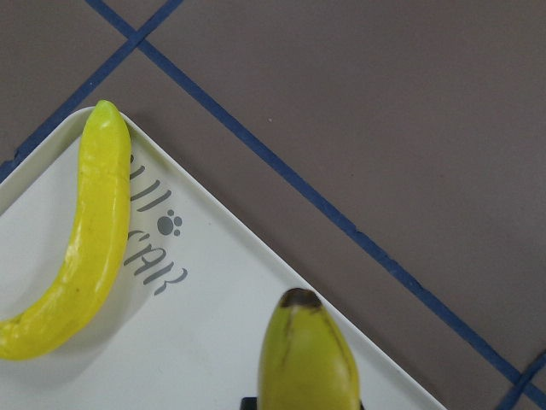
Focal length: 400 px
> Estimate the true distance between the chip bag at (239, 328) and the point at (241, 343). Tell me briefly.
No chip bag in view, so I can't say.
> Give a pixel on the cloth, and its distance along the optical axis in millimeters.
No cloth in view, so I can't say.
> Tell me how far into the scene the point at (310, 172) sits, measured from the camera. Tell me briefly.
Roughly 314mm.
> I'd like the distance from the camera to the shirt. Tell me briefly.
I'd need a view that shows the shirt, and this one doesn't.
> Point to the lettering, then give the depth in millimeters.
(153, 248), 302mm
